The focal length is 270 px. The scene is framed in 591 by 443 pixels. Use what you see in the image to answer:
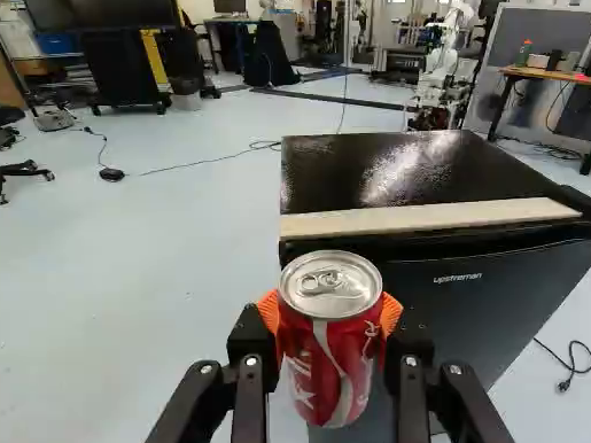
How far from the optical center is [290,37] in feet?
23.943

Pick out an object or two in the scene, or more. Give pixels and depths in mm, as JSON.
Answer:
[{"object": "fridge", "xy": [479, 298], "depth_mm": 378}, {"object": "can", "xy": [332, 380], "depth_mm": 143}, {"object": "plug", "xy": [564, 386], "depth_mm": 816}]

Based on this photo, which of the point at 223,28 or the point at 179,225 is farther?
the point at 223,28

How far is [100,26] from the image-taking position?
11.345 ft

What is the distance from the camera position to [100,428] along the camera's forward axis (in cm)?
84.6

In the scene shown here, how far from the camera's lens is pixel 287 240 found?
347 mm

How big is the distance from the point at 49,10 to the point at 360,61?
6.395 metres

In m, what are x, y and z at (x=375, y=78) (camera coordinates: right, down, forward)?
(1.735, -3.053, 6.016)

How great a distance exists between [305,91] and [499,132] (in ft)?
11.194

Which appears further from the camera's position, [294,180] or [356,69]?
[356,69]

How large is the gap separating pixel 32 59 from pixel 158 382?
17.299ft

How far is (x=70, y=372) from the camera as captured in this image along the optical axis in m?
1.019

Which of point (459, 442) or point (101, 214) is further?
point (101, 214)

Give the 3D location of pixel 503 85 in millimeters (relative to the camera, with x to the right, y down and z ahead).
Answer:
(2182, -1440, 2749)

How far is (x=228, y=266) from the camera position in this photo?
144.7 cm

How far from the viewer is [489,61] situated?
2771 millimetres

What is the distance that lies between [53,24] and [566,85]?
5378 mm

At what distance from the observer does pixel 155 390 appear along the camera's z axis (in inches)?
36.70
